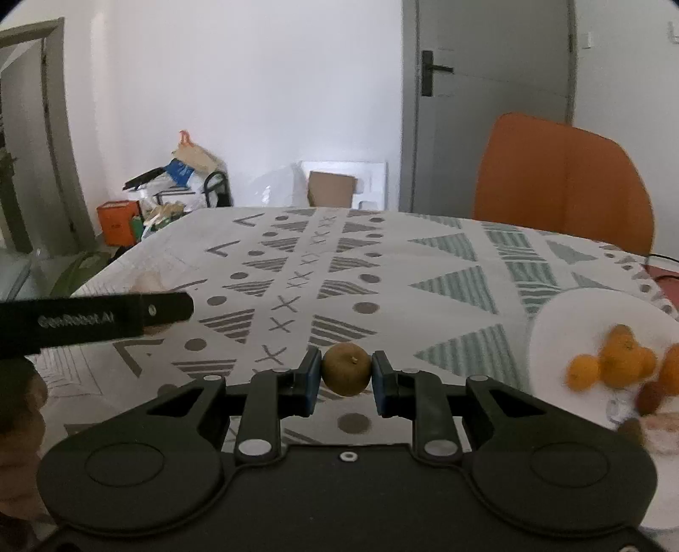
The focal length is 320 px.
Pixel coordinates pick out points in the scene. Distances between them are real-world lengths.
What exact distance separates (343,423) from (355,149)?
151.7 cm

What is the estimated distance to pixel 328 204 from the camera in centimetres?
160.9

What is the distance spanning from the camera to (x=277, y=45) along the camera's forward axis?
123.8 centimetres

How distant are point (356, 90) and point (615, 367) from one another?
1.532 meters

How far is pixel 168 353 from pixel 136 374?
3.1 centimetres

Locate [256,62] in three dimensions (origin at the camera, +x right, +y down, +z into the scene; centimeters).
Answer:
(-48.1, -112.5, 130.1)

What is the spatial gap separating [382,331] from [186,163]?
1.731 metres

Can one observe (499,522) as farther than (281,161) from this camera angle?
No

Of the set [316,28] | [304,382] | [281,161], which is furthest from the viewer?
[281,161]

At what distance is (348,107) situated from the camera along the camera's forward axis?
1.380 m

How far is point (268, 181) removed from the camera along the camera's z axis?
1488 mm

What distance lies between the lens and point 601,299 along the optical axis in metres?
0.195

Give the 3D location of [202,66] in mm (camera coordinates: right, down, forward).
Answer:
(-824, -1196, 1333)

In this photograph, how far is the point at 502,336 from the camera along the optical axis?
0.214m

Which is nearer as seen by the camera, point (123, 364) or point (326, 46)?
point (123, 364)

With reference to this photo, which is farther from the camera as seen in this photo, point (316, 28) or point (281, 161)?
point (281, 161)

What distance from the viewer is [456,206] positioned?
60.24 inches

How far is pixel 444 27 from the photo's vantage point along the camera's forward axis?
105.9cm

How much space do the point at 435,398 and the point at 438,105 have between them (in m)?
1.527

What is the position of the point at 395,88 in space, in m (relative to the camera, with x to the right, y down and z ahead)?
(0.218, -0.905, 1.287)

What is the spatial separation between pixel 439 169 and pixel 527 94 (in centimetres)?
61.1

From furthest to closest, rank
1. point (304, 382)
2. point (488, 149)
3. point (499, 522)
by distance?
1. point (488, 149)
2. point (304, 382)
3. point (499, 522)

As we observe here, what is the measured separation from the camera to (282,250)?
0.333m
